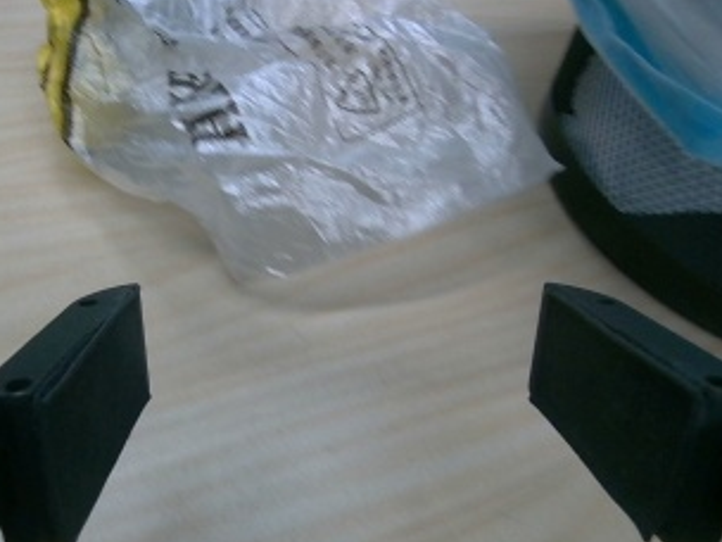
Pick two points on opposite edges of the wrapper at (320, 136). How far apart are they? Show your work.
Real size: about 16.6 cm
Endpoints: (70, 136), (535, 136)
Size in pixels = 535 - 70 = 465 px
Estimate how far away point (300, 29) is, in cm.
17.7
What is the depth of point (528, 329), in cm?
17.2
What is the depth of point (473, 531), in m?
0.135
